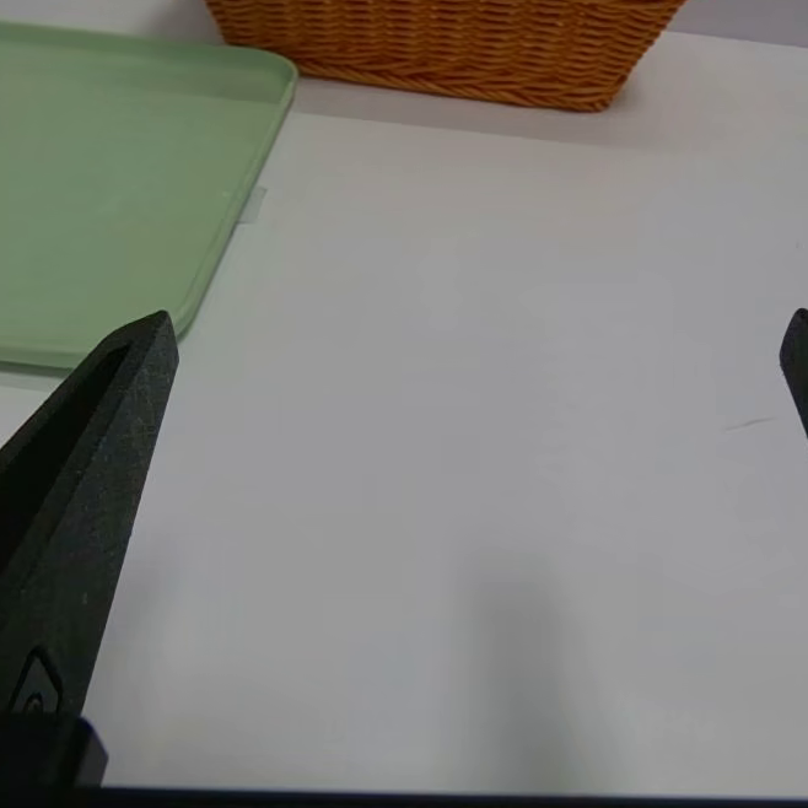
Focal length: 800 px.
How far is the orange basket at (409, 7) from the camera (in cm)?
42.2
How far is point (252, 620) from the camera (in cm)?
20.1
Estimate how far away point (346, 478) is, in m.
0.238
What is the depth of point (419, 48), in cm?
43.0
